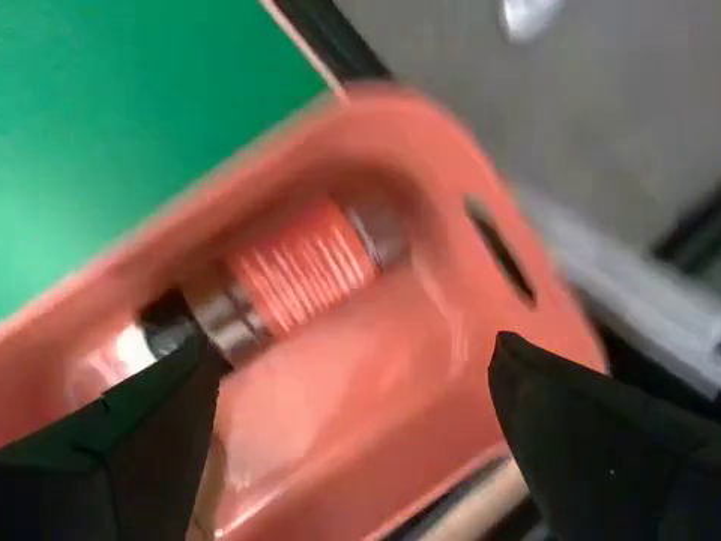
From the camera's viewpoint, is the orange bin at [425, 136] to the left of the gripper?
Answer: No
To line up with the dark-lidded jar at [290, 278], should the gripper slide right or left?
Answer: Left
The dark-lidded jar at [290, 278] remains still. In the picture, must the orange bin at [425, 136] travel down or up to get to it?
Answer: Down
